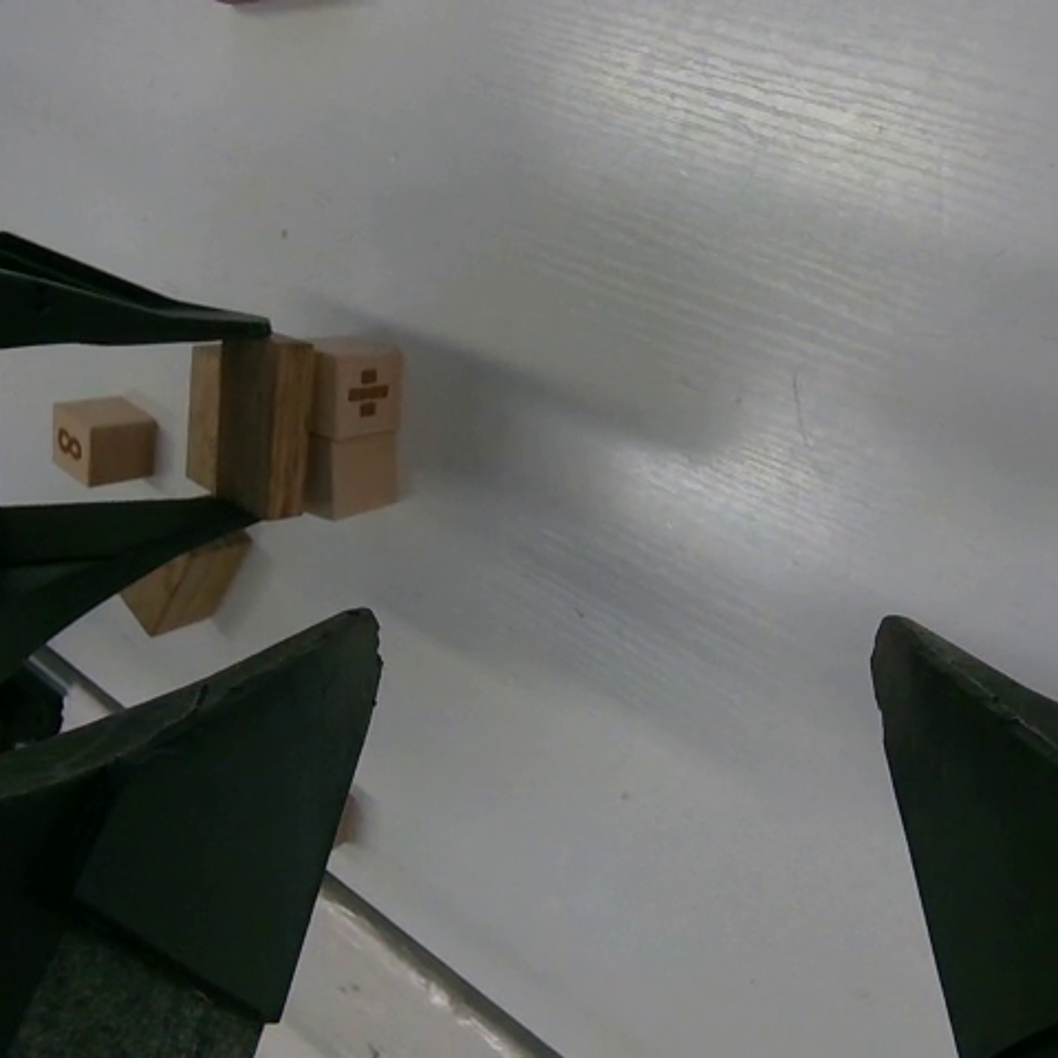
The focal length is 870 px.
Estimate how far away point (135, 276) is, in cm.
37.8
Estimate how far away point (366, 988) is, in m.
0.408
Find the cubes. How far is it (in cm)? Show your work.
Pixel: (353, 426)
Opposite edges: (357, 340), (357, 437)
Apparent size = 437 − 340 = 97 px
Physical size ≈ 3.4 cm
Depth = focal length × physical size / apparent size = 870 × 3.4 / 97 = 30.5 cm
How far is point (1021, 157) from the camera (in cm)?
20.3
